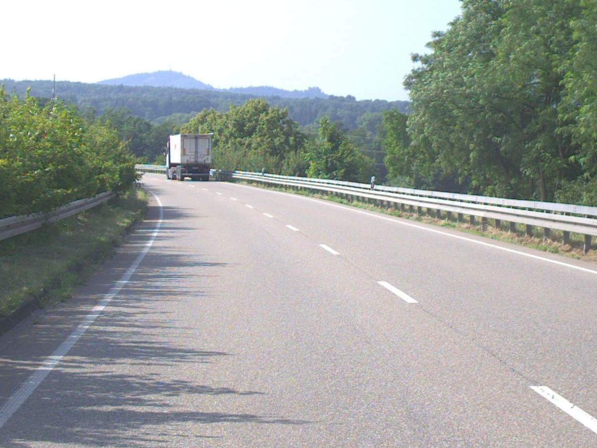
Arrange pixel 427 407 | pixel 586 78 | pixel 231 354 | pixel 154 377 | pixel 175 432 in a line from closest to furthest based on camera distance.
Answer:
pixel 175 432 < pixel 427 407 < pixel 154 377 < pixel 231 354 < pixel 586 78

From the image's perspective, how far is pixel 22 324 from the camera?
53.4ft

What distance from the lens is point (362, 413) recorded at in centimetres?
1109

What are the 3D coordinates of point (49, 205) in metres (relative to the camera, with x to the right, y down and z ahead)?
(-3.71, -0.27, 25.27)

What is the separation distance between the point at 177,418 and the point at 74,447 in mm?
1202

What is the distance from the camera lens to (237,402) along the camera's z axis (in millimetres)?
11639

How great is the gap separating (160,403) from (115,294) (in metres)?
10.0

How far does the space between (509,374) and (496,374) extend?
100mm

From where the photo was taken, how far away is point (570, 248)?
33.9 metres

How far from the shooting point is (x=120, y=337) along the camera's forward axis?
16052mm

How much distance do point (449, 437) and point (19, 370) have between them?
4.31 metres

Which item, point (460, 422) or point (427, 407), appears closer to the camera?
point (460, 422)

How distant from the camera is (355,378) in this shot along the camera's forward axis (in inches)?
513

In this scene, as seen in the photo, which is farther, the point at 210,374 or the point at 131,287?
the point at 131,287

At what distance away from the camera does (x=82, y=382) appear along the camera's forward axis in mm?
12543

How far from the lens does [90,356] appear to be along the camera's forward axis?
47.2 ft

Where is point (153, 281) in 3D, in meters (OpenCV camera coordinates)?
(-2.04, 0.80, 24.01)

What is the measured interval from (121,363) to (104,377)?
101cm

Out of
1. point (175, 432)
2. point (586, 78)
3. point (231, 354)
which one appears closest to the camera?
point (175, 432)

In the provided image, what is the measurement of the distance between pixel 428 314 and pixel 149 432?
9.02 metres

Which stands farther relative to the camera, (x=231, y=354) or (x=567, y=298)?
(x=567, y=298)

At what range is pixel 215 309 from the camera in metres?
19.3

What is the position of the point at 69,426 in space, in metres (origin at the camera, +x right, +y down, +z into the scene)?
(-1.39, 1.22, 10.33)
